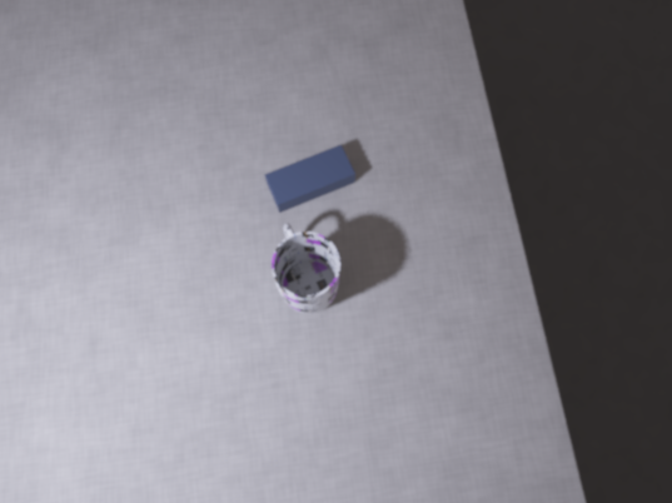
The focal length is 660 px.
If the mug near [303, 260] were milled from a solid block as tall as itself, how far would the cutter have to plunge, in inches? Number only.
4.8
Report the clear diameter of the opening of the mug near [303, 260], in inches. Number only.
3.5
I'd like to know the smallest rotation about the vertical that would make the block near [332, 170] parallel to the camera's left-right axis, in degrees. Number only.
23
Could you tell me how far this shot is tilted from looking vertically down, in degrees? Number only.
17
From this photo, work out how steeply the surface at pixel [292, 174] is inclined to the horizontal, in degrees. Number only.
0
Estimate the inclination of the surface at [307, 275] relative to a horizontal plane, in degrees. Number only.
0
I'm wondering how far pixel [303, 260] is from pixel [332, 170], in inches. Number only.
5.9
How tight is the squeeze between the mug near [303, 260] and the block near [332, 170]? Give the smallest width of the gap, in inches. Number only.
2.0
